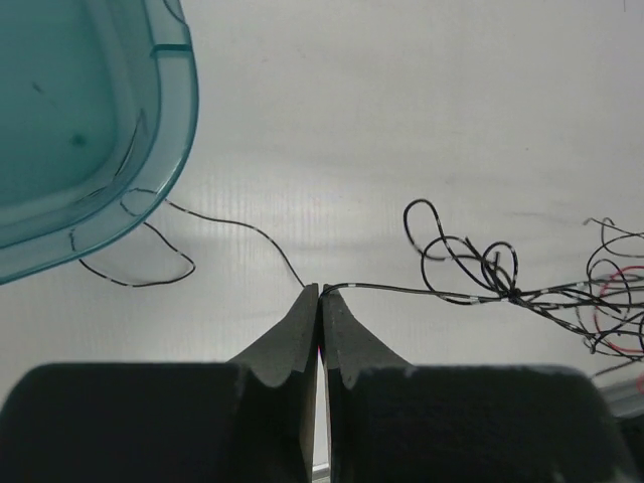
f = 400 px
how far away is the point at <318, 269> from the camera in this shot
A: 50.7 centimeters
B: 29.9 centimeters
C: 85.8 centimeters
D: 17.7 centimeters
B
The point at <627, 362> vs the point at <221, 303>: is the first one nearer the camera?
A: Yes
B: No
B
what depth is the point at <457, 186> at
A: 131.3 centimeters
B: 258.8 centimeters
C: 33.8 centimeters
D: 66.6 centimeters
C
